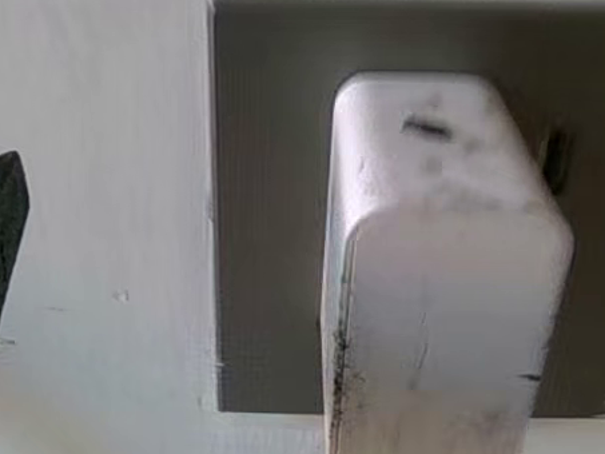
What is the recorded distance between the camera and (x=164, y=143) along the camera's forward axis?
6.71 inches

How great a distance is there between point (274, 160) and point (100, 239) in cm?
4.4

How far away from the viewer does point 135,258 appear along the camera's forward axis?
18.4cm

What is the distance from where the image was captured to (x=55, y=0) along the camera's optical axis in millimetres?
156

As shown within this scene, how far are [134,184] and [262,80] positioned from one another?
0.123 feet

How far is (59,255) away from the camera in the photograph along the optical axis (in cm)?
18.3

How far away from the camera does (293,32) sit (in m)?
0.152

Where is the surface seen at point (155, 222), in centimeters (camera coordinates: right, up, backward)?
(-3.1, 0.1, -17.9)

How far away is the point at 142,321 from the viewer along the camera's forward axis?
0.630ft

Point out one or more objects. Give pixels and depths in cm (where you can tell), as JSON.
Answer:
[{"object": "socket", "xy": [271, 196], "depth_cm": 16.7}, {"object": "adapter", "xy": [437, 314]}]

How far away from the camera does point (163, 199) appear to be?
6.96 inches

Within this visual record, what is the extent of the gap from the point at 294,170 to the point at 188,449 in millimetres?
85

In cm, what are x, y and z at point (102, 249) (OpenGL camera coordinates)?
(-4.2, -0.5, -18.3)

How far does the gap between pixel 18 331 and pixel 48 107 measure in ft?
0.181

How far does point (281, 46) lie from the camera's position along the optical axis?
0.153m
